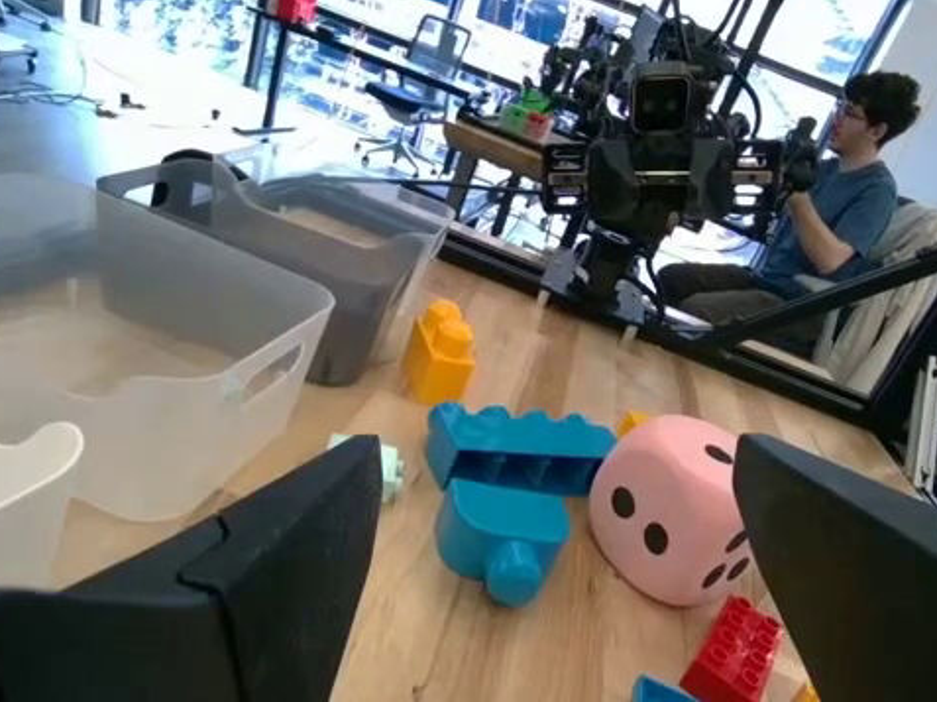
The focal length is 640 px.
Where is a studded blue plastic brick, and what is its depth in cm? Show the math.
Location: (499, 524)
Edge pixels: (436, 534), (556, 555)
Size in pixels = sqrt((556 - 436)^2 + (555 - 534)^2) = 122 px
Real size: about 6.2 cm
Depth = focal length * real size / size in pixels = 640 * 6.2 / 122 = 32.5 cm
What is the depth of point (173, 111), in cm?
408.7
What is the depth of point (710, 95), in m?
0.524
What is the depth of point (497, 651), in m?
0.287
